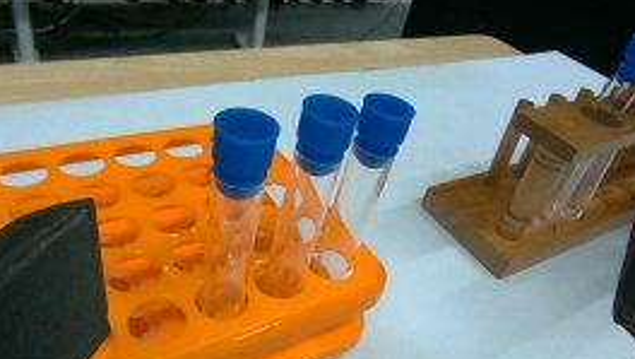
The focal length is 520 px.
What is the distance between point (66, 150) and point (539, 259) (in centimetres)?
25.2

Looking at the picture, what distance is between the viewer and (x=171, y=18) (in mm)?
2092

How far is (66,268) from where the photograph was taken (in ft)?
0.235

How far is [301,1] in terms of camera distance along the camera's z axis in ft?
8.260

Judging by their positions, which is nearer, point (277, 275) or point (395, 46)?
point (277, 275)

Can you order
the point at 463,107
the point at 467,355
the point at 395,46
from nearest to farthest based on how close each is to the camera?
the point at 467,355
the point at 463,107
the point at 395,46

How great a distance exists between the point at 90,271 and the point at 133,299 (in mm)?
96

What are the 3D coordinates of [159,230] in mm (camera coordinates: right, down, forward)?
(-61, 20, 200)

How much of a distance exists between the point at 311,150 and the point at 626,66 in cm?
19.1

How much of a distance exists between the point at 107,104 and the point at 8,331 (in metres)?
0.312

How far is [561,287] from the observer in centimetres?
28.7

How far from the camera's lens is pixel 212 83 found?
443 mm

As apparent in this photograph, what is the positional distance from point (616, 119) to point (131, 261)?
0.243 metres

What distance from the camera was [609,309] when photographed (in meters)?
0.281

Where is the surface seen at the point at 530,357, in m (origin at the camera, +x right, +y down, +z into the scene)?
(0.100, 0.084, 0.243)

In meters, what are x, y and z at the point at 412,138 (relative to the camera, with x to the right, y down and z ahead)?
(0.070, -0.030, 0.391)

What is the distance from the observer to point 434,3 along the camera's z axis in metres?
1.491

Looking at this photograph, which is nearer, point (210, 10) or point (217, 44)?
point (217, 44)

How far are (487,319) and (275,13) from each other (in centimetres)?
226.4

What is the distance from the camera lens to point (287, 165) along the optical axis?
0.247 metres

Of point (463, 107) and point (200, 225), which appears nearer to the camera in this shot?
point (200, 225)

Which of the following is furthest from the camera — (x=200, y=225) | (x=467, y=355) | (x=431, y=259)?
(x=431, y=259)

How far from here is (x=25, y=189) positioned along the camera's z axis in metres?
0.200
